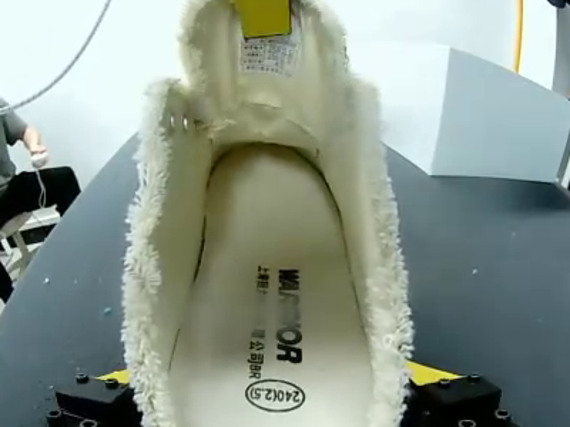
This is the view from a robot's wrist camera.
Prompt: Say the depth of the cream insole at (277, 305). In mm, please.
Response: 106 mm

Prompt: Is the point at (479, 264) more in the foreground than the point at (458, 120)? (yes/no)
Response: yes

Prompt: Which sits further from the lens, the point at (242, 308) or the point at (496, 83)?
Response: the point at (496, 83)

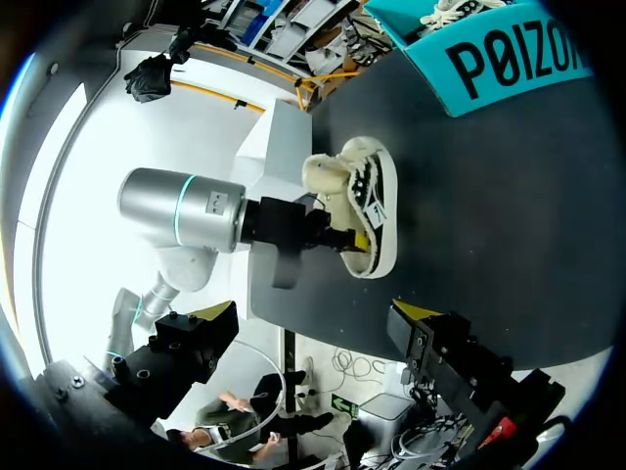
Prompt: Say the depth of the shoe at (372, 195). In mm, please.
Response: 293 mm

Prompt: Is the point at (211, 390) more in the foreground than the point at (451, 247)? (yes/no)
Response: no

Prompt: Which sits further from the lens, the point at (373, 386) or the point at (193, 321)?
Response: the point at (373, 386)

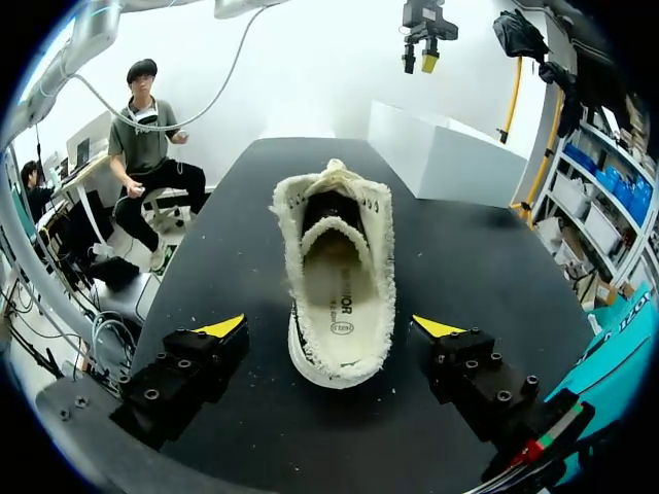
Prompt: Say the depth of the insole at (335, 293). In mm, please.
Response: 178 mm

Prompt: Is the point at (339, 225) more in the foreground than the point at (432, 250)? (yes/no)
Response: yes

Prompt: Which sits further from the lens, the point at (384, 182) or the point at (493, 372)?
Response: the point at (384, 182)

